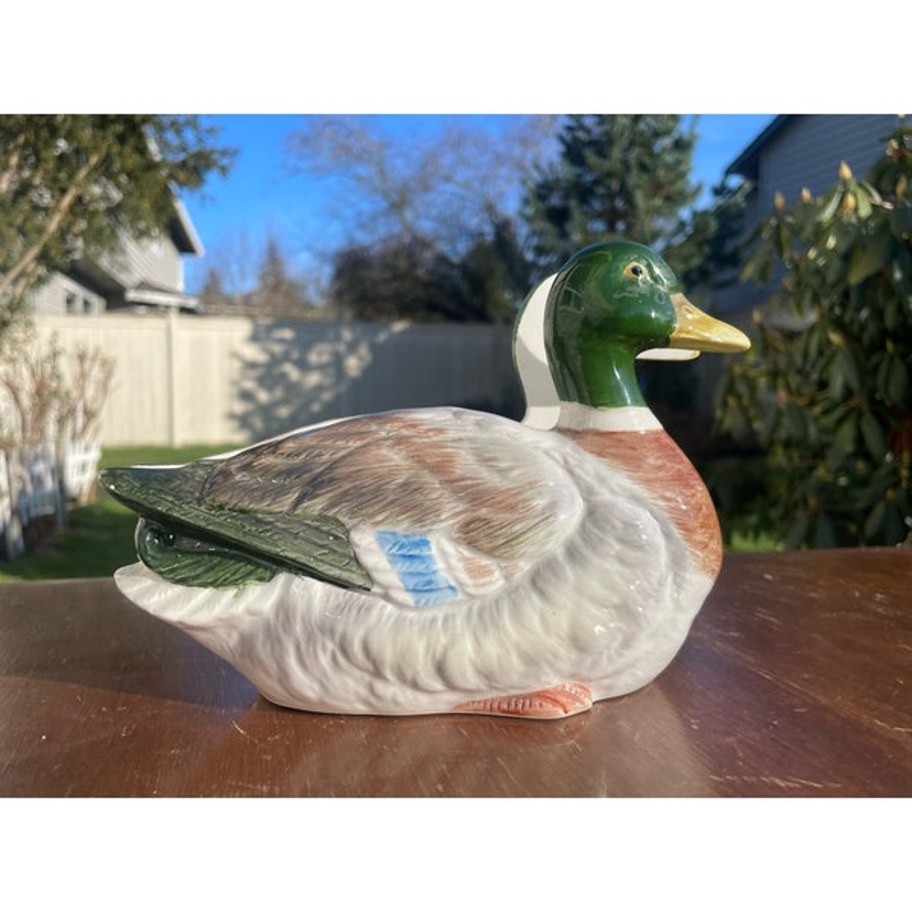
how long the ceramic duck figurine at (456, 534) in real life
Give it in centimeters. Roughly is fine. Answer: approximately 33 cm
